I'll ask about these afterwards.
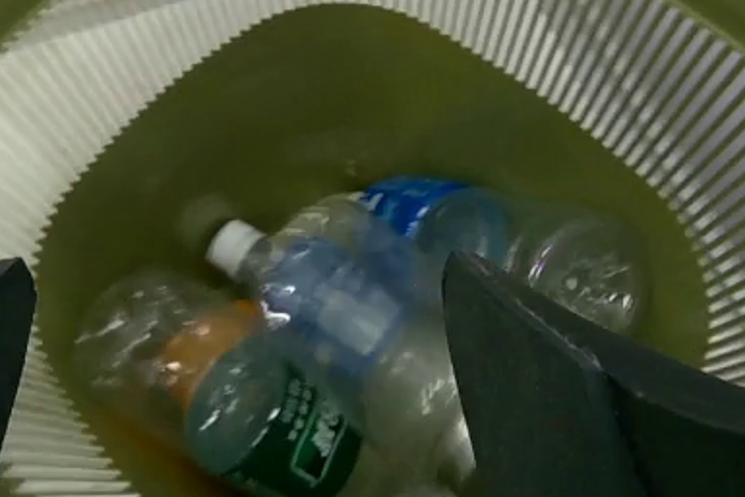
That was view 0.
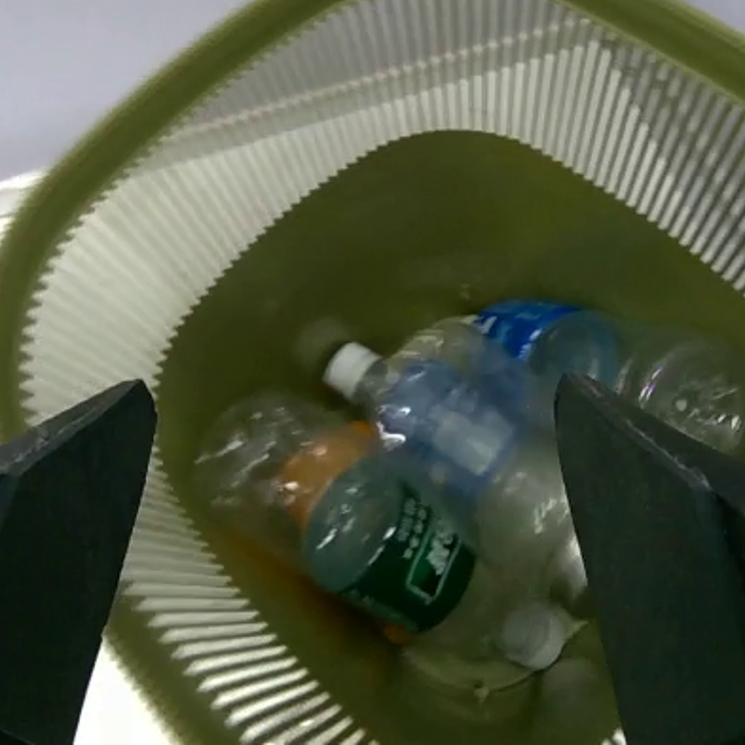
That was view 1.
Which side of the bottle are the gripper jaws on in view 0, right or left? left
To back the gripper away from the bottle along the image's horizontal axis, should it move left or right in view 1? left
